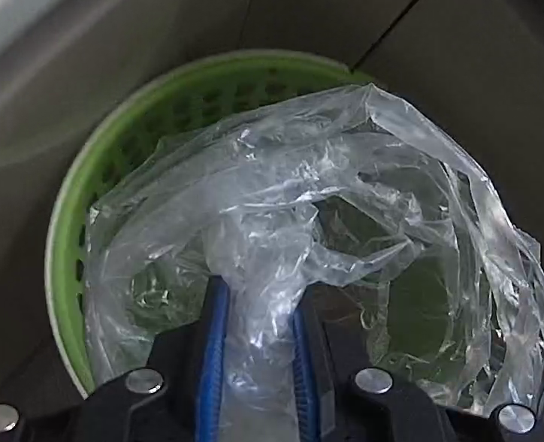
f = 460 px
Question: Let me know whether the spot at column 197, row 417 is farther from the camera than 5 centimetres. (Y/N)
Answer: Y

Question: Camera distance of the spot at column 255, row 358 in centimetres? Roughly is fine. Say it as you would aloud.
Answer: ten centimetres

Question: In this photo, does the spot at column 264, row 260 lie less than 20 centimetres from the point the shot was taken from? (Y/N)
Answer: Y

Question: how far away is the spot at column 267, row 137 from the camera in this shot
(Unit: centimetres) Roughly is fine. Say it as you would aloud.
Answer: twelve centimetres

